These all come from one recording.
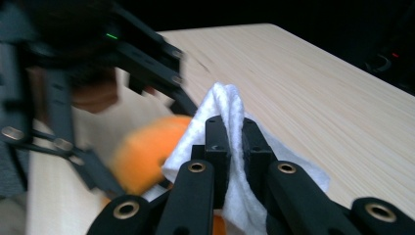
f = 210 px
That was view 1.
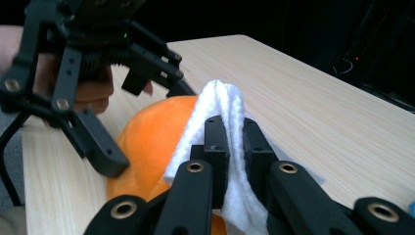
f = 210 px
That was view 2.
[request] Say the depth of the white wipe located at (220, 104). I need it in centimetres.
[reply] 11.6
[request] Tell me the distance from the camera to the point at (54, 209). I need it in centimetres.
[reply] 20.0
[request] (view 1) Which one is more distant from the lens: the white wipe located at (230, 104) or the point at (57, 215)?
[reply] point at (57, 215)
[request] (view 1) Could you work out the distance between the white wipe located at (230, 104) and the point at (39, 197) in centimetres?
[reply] 19.8
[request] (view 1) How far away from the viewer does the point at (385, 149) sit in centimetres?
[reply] 28.3
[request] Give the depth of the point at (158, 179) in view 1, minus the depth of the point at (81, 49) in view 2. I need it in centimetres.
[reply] -4.7
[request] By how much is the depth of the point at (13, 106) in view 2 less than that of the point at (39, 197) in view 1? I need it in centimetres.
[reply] 8.0
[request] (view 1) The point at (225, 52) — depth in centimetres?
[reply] 46.1
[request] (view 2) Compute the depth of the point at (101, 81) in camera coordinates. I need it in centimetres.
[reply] 18.6
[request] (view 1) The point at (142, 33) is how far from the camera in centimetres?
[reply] 15.1
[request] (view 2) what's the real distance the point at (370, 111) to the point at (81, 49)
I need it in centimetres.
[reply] 47.7
